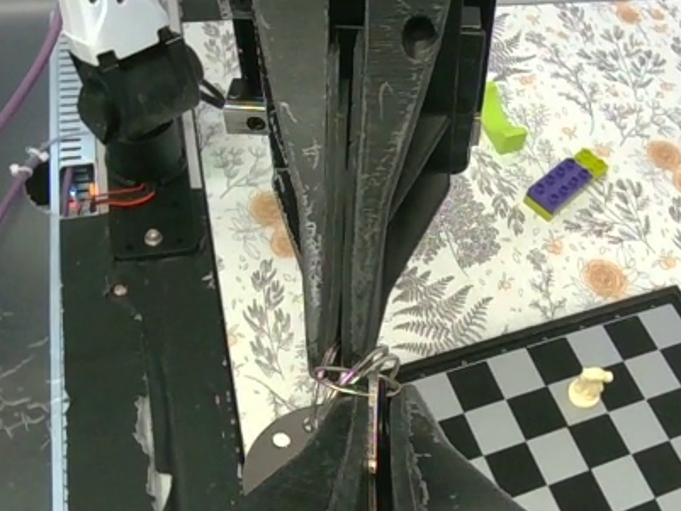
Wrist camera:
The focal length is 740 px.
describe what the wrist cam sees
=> A scuffed black gripper reaches over a floral-patterned surface with a chessboard, a chess piece and a couple of toy blocks, with another robot arm's base at the left.
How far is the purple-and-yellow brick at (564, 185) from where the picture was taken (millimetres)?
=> Somewhere near 679 mm.
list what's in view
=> A black gripper, a chessboard with one cream piece, a purple and yellow-green toy brick, a bright green block, a floral covering, and part of a robot base with wires.
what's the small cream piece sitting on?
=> On the checkered board
